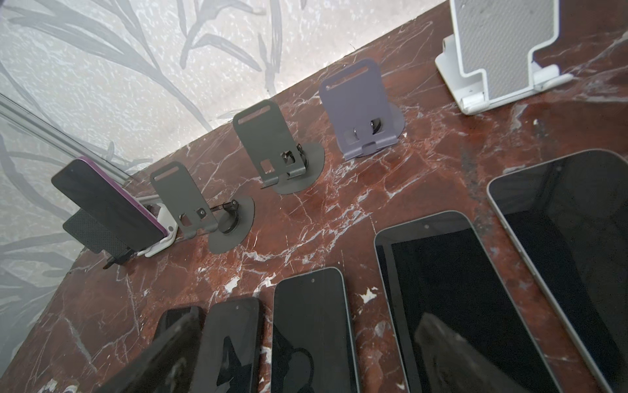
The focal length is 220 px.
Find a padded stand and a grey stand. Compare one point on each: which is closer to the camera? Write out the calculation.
Padded stand: pixel (367, 120), depth: about 22.8 cm
Grey stand: pixel (236, 220), depth: about 30.6 cm
Compare the depths: 22.8 < 30.6
Closer: padded stand
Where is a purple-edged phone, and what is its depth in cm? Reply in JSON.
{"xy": [81, 180], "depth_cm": 30.1}
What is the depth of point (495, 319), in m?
0.131
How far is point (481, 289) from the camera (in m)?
0.141
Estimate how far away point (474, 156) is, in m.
0.196
